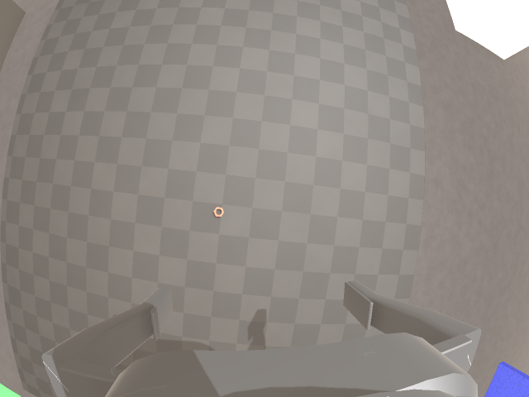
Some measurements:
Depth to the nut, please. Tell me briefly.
The depth is 288 millimeters.
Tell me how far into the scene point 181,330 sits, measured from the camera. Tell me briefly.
Point 181,330 sits about 283 millimeters away.
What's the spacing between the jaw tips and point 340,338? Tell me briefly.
Distance is 220 millimeters.
